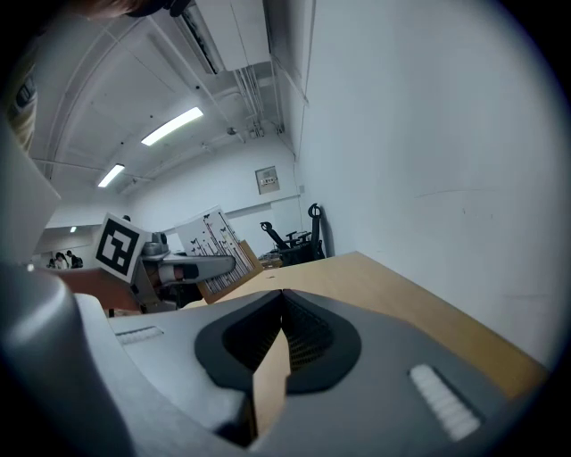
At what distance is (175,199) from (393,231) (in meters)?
4.084

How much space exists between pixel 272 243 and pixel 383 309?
2690 mm

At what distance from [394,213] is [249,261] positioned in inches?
20.42

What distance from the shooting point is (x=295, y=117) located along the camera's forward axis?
152.5 centimetres

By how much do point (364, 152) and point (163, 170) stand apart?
430.4cm

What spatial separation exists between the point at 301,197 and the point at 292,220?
20.22 inches

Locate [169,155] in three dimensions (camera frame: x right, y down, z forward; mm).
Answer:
(-2656, -1623, 2367)

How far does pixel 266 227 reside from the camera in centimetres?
210.2

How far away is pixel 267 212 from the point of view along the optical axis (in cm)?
285.8

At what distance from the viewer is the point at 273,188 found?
2.752 m

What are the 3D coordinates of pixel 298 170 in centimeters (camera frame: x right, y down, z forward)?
(29.7, -113.0, 262.4)

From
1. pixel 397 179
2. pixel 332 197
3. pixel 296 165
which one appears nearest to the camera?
pixel 397 179

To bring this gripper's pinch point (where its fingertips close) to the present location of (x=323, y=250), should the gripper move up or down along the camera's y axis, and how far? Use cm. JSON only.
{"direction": "down", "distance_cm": 31.3}

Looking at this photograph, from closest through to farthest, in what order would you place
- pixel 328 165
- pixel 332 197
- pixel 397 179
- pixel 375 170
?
1. pixel 397 179
2. pixel 375 170
3. pixel 328 165
4. pixel 332 197

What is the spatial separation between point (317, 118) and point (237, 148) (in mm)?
2386

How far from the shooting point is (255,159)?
106.33 inches

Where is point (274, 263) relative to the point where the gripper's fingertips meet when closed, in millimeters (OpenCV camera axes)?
(-181, 706, 2480)

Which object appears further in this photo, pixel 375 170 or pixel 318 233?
pixel 318 233

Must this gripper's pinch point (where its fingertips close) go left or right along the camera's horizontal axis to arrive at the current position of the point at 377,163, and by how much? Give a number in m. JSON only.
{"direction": "right", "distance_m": 0.376}

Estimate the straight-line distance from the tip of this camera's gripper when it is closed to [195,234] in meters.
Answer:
0.174

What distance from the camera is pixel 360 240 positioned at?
0.741 metres

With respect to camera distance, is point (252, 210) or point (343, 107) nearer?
point (343, 107)

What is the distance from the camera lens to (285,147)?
8.656 ft

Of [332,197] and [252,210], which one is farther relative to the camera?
[252,210]

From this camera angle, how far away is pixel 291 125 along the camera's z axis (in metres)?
2.006

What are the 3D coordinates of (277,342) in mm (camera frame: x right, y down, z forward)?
(-16, 313, 292)

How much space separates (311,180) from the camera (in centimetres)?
172.2
